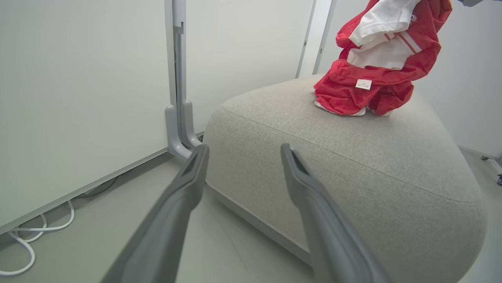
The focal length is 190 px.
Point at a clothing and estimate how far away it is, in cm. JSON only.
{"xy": [364, 94], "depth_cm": 38.7}
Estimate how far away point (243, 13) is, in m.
0.787
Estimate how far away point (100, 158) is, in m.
0.531
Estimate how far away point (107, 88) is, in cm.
48.4
